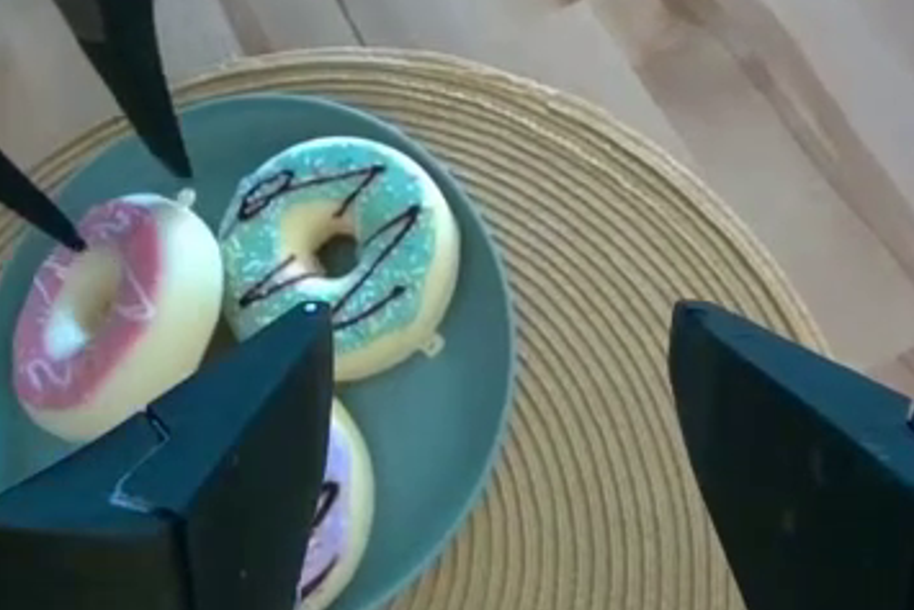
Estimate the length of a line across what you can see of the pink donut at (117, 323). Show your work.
True size ≈ 7.5 cm
Edge pixels: (24, 407), (205, 227)
Size in the image = √((205 - 24)² + (407 - 227)²) = 255 px
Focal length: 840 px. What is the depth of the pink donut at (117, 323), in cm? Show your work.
Depth = focal length × true size / size in the image = 840 × 7.5 / 255 = 24.7 cm
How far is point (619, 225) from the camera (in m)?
0.298
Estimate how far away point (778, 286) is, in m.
0.286
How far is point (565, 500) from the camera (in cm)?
27.1
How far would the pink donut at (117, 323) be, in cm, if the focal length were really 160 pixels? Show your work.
Depth = focal length × true size / size in the image = 160 × 7.5 / 255 = 4.7 cm
